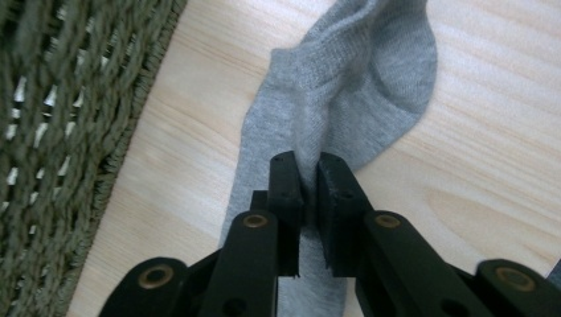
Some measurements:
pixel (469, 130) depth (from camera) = 12 centimeters
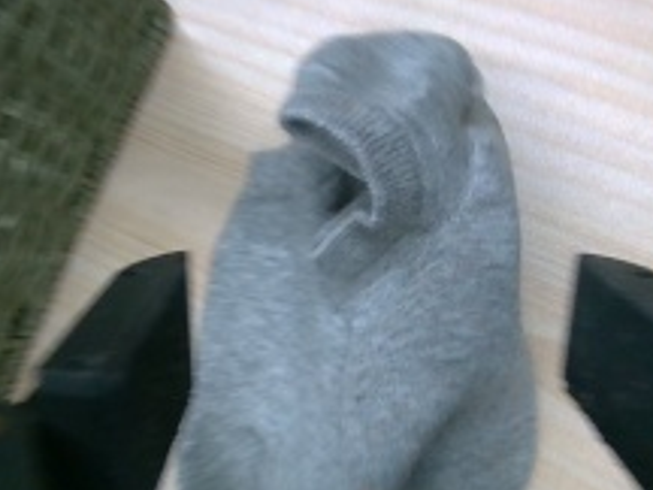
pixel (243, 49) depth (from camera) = 21 centimeters
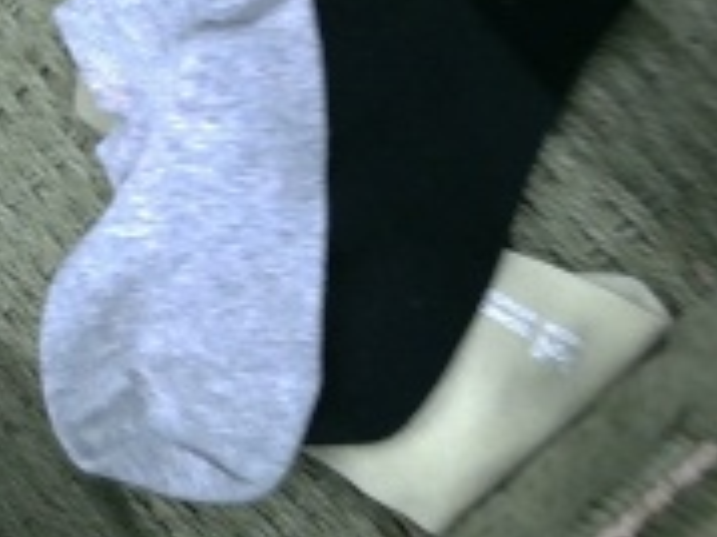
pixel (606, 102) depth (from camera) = 25 centimeters
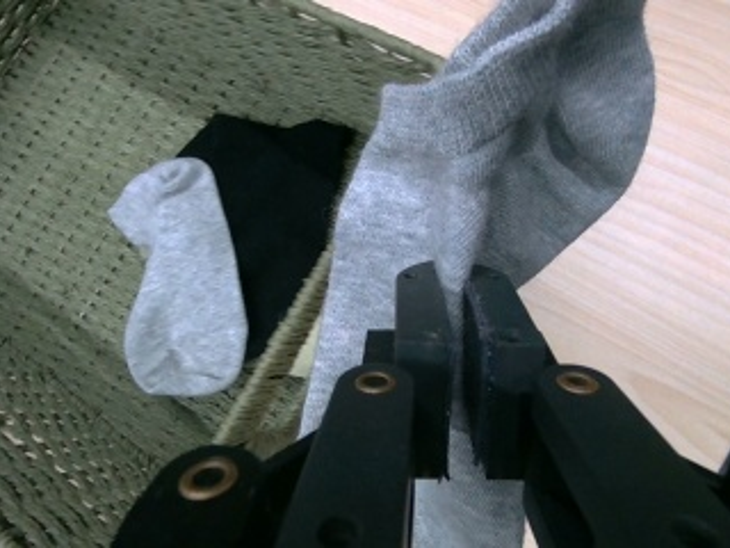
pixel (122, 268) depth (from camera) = 36 centimeters
